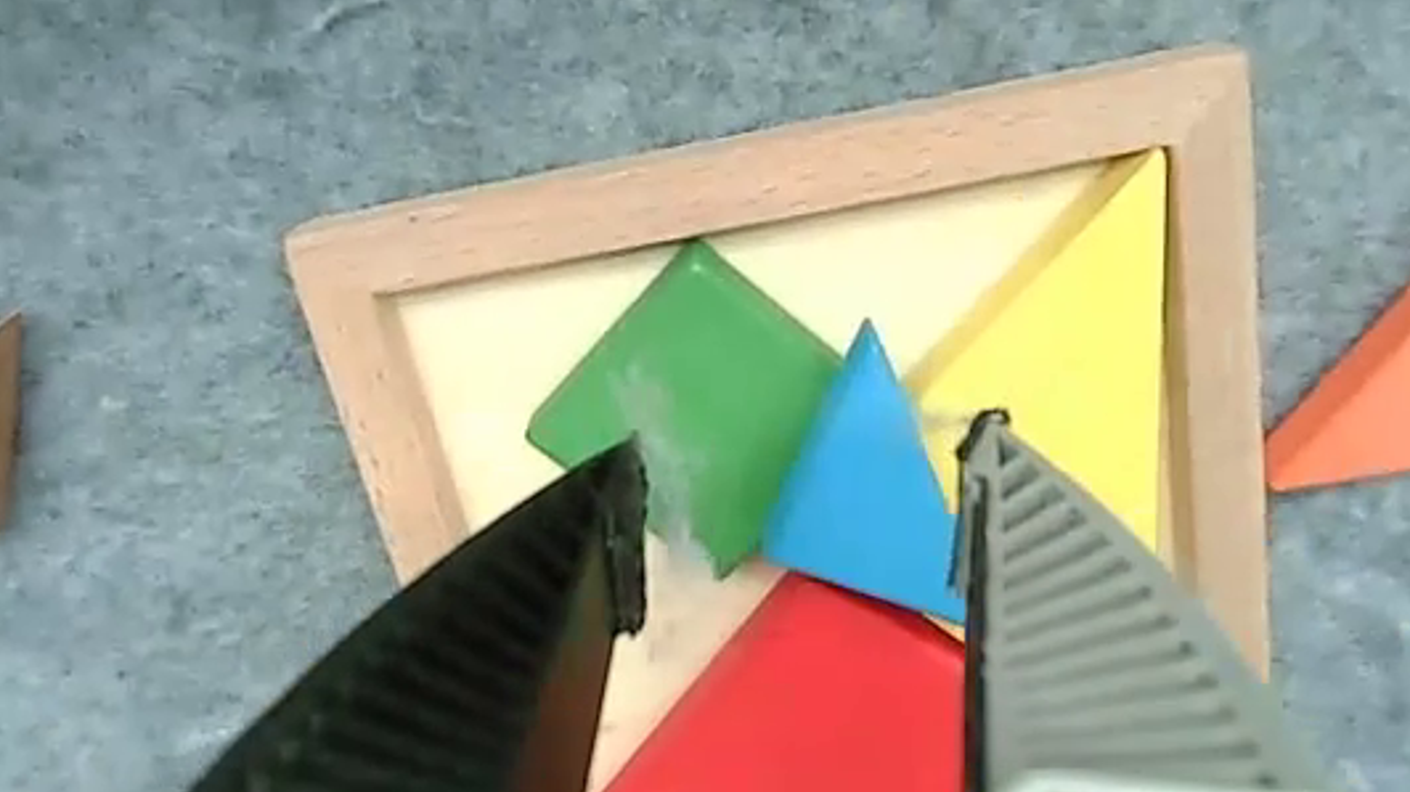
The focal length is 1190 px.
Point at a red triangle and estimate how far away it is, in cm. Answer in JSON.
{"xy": [820, 732], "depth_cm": 17.8}
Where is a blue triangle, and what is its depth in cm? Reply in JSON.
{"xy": [860, 520], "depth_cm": 15.7}
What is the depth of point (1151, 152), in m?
0.148
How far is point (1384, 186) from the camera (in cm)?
15.7
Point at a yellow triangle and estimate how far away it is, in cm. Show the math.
Pixel: (1061, 343)
Endpoints: (937, 344), (1162, 349)
Size in pixels = √((1162 − 937)² + (349 − 344)²) = 225 px
Physical size ≈ 2.9 cm
Distance = focal length × physical size / size in pixels = 1190 × 2.9 / 225 = 15.3 cm
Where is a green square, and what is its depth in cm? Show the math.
Pixel: (706, 369)
Endpoints: (607, 334), (782, 480)
Size in pixels = √((782 − 607)² + (480 − 334)²) = 228 px
Physical size ≈ 3.1 cm
Distance = focal length × physical size / size in pixels = 1190 × 3.1 / 228 = 16.2 cm
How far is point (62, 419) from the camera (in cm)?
17.2
